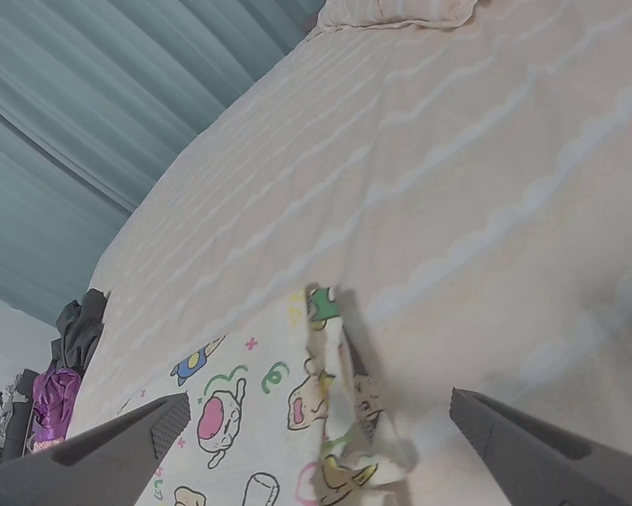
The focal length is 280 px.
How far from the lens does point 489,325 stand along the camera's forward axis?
11.9 centimetres

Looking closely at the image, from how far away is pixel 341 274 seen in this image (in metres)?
0.195

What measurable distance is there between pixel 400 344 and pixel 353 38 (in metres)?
0.641

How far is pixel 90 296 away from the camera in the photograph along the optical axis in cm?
62.2

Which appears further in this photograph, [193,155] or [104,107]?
[104,107]

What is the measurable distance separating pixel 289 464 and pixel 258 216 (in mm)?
257

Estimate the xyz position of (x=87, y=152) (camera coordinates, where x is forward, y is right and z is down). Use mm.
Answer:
(1220, -1259, -561)

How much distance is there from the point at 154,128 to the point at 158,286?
1.263 m

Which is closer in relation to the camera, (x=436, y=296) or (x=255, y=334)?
(x=436, y=296)

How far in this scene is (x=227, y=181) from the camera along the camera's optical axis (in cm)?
47.0

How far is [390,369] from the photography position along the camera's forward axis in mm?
139

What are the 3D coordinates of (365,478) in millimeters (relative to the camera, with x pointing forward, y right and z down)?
(104, 23, 103)

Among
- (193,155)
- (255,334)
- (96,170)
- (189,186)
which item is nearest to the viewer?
(255,334)

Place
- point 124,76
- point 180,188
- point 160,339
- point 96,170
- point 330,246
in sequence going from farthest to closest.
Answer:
point 96,170, point 124,76, point 180,188, point 160,339, point 330,246

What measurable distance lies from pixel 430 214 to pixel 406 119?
12.3 centimetres

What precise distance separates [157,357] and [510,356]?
1.176 feet

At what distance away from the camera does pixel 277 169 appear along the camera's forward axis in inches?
13.99

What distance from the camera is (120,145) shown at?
1.268 m

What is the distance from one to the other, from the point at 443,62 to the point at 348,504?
0.386 metres

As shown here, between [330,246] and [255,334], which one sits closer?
[255,334]

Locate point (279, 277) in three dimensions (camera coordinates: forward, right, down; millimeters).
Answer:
(237, -31, 21)

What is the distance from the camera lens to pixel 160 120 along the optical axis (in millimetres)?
1262

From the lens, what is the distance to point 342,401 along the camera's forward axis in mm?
125
